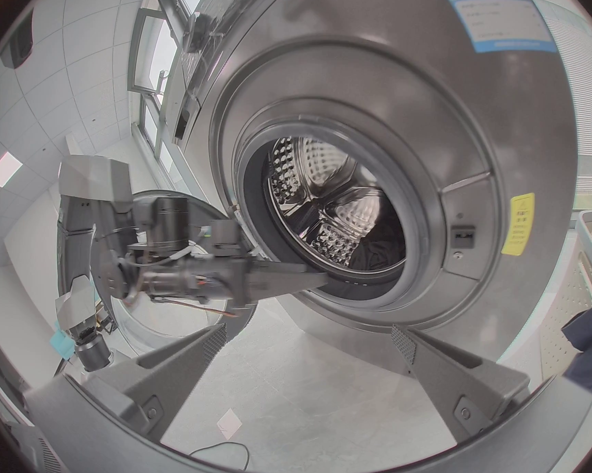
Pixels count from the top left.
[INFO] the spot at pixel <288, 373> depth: 519mm
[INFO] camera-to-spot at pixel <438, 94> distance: 74mm
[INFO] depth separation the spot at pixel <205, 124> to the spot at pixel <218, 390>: 294mm
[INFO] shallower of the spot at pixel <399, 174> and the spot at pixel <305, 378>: the spot at pixel <399, 174>
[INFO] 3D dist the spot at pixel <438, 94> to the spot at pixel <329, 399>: 645mm
